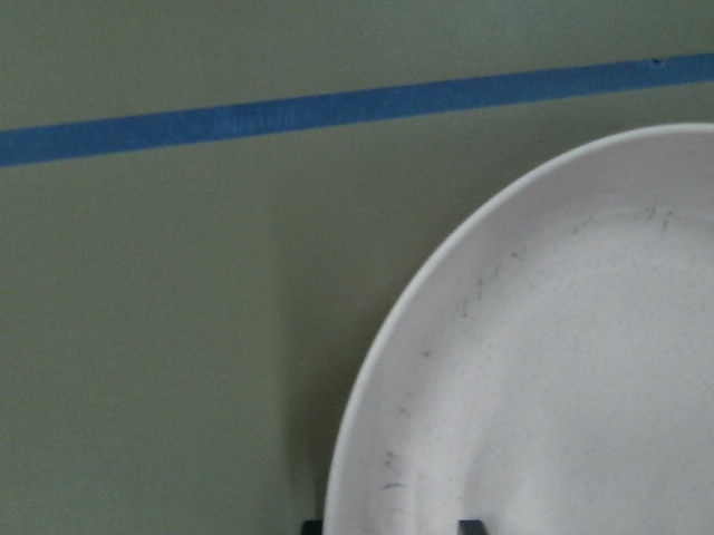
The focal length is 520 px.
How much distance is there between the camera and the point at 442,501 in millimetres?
153

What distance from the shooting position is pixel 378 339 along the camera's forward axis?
0.139m

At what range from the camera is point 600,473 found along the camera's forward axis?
0.163 meters

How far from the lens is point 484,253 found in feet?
0.482

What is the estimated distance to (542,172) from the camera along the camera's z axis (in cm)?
14.2

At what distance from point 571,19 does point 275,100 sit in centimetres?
10.4

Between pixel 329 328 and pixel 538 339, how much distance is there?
0.064 meters

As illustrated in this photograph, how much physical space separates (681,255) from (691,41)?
0.261 feet

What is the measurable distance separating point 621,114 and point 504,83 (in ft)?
0.144

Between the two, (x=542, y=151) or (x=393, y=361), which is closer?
(x=393, y=361)

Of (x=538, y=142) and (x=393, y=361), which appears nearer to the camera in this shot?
(x=393, y=361)

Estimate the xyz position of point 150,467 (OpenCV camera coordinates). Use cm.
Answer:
(-6.0, 5.7, 15.0)

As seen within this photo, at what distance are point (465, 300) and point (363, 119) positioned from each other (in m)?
0.064

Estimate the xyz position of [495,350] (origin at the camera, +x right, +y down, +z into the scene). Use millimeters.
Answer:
(42, 24, 156)

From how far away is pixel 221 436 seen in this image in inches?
6.07

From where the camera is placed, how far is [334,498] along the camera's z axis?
13.4cm

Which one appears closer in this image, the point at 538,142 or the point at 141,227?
the point at 141,227

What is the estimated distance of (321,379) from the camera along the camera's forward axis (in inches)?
6.28

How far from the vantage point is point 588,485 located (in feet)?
0.533

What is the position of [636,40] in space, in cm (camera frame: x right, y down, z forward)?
(9.6, -8.0, 17.9)

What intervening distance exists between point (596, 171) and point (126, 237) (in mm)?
135
